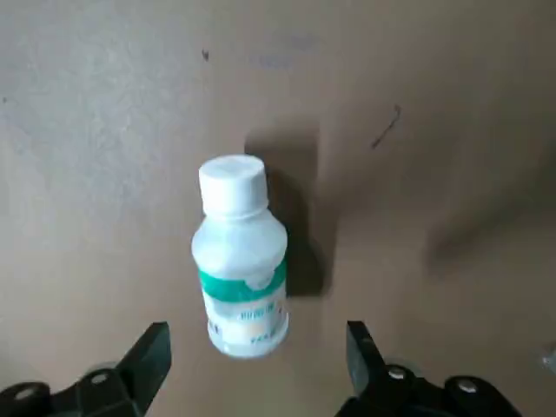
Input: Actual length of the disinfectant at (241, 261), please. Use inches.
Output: 4.1 inches
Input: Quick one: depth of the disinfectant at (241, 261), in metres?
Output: 0.148 metres
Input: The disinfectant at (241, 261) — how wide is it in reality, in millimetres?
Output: 43 millimetres
